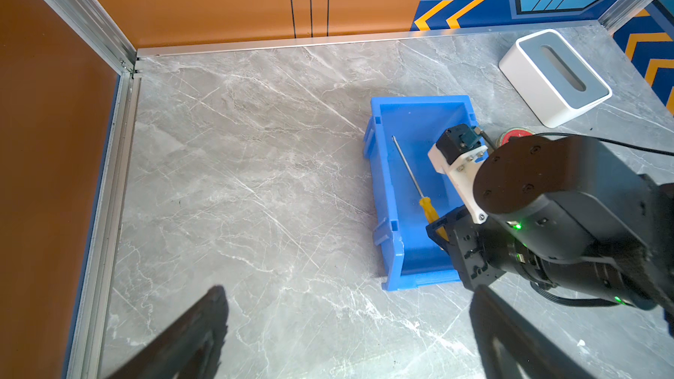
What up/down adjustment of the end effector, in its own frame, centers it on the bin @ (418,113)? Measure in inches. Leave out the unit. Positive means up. -1.2
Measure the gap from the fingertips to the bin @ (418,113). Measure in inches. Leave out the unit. 13.0
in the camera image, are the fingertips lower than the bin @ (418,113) yes
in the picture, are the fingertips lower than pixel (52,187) yes
